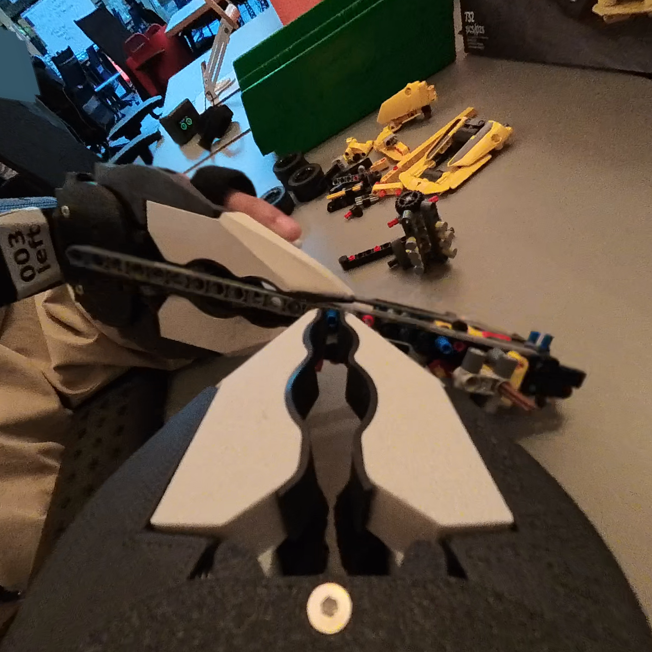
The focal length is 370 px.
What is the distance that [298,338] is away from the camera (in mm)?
115

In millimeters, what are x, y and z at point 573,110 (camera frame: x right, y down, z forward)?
(221, -190, 340)

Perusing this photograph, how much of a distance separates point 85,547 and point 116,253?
14.9 cm

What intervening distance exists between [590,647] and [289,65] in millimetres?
547

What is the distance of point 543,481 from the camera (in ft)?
0.222

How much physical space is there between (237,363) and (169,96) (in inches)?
54.00

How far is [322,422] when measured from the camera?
24.9 centimetres

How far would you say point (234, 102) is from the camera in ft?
2.898

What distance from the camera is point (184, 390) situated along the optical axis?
33.5cm

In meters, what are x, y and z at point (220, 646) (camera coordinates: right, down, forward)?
(-0.013, 0.040, 0.043)

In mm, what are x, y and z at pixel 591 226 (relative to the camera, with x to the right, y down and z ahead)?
(182, -66, 254)

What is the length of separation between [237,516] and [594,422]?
0.191m

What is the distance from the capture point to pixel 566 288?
233mm

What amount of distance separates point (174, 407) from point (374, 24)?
479mm

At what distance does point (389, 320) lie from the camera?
15.0cm

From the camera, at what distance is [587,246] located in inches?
9.63

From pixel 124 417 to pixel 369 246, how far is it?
0.263 meters

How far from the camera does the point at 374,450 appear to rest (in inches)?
2.97
